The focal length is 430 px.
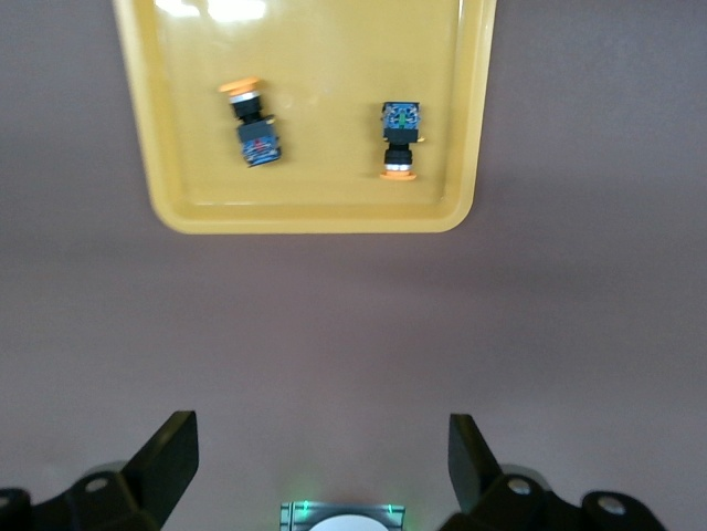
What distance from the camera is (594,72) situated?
1.404ft

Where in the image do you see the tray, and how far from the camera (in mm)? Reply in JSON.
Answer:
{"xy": [331, 66], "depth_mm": 418}

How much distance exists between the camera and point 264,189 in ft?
1.522

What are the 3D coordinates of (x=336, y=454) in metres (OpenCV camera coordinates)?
(-0.029, 0.272, 0.621)

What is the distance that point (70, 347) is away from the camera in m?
0.531

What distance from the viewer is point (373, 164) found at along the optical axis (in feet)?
1.505

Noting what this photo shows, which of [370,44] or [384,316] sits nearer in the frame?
[370,44]

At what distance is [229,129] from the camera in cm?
43.7

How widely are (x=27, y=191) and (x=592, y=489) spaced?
2.874 ft

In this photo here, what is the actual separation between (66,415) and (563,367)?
67.5cm

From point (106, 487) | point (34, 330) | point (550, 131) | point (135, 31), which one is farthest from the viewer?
point (34, 330)

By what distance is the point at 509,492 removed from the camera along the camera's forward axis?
0.335 ft

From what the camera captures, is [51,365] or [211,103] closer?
[211,103]

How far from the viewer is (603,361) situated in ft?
1.878

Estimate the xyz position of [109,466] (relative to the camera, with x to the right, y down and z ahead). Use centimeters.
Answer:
(-35.7, 28.8, 61.3)

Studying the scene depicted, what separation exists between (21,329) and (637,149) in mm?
746

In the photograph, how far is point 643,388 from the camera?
59.4cm

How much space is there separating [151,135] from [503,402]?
1.779 ft
